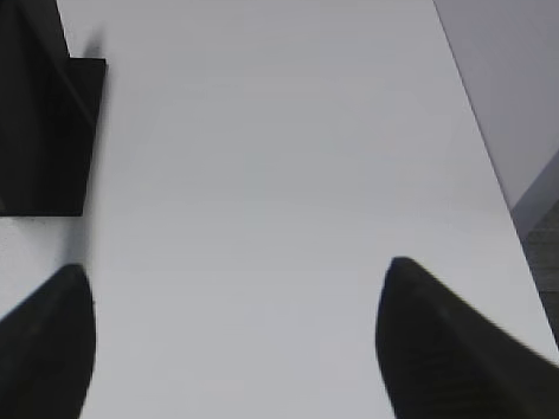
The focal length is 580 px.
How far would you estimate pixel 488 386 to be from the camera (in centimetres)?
8.1

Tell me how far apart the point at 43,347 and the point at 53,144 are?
1.149 ft

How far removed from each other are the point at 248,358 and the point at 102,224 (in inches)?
5.23

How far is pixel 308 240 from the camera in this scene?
0.39m

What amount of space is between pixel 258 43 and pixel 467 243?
0.24 metres

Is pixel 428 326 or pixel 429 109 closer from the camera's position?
pixel 428 326

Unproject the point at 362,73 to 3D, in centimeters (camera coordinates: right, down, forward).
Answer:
(7.0, -11.4, 49.0)

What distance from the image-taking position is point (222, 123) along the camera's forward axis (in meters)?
0.44

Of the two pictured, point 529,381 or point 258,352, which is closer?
point 529,381

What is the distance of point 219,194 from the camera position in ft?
1.33

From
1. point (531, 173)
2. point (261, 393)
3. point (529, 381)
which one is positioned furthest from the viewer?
point (531, 173)

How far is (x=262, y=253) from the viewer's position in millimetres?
384

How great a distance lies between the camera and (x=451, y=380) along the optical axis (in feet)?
0.30

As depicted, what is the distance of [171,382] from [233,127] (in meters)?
0.20

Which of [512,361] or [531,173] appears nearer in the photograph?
[512,361]

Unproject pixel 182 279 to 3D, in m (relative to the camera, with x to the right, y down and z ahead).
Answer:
(-0.061, 0.045, 0.367)

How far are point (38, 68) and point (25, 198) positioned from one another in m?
0.09

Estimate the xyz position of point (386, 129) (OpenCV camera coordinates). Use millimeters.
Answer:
(83, -63, 457)

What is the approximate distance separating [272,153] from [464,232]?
5.74 inches

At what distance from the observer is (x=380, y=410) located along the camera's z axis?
33.7cm

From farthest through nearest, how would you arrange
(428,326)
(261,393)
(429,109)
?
(429,109) > (261,393) > (428,326)

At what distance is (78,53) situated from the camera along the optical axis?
18.70 inches

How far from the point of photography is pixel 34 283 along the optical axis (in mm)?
356
